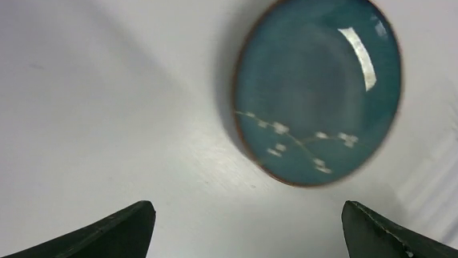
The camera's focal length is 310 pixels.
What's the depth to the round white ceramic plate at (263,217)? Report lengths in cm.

There isn't a round white ceramic plate in this view.

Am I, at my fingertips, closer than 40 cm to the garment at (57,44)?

The camera can't see the garment from here.

